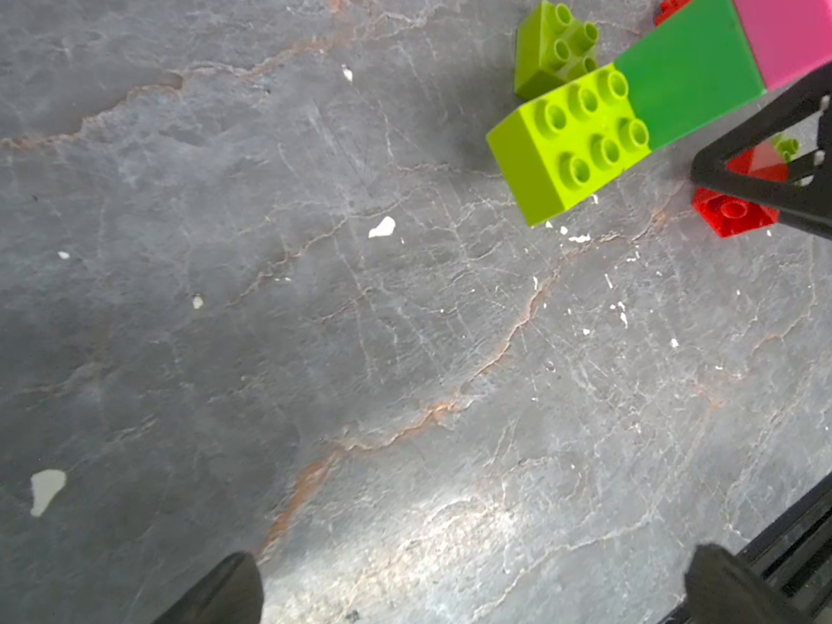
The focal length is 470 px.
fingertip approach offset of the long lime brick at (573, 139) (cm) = 9
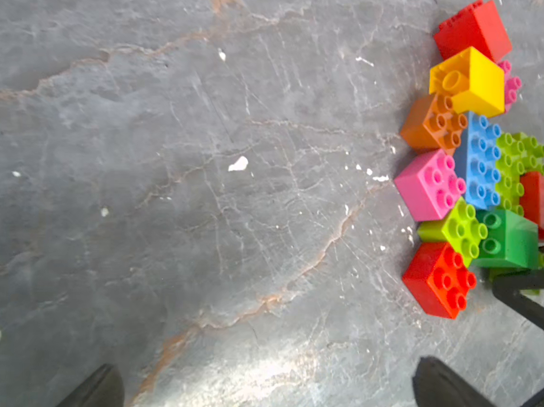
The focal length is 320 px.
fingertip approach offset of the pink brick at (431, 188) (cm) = 12
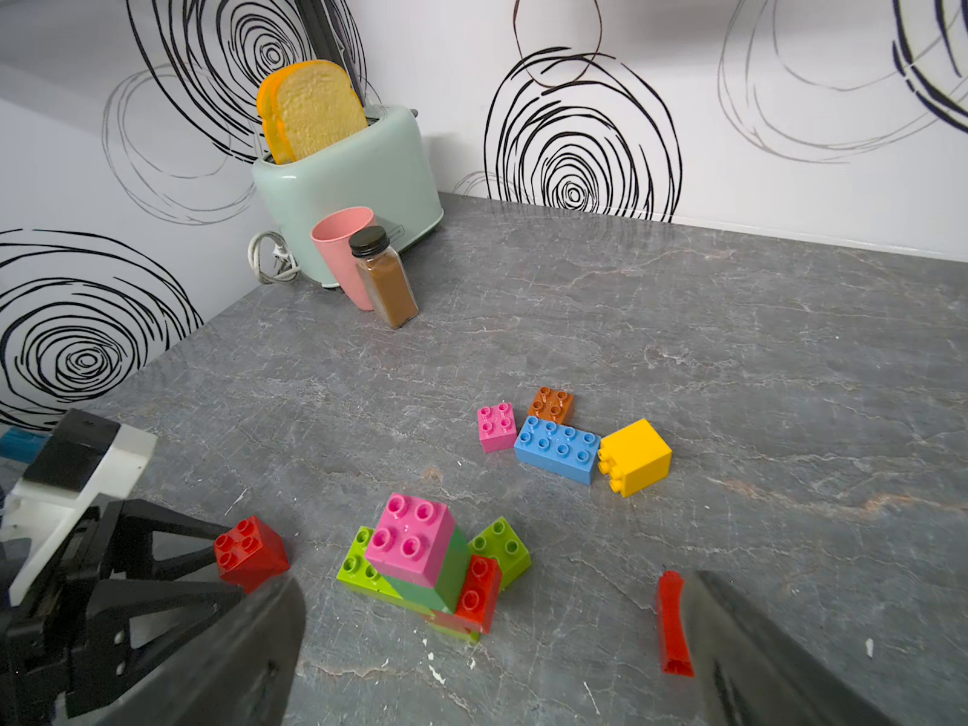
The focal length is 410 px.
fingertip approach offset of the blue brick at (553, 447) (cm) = 20
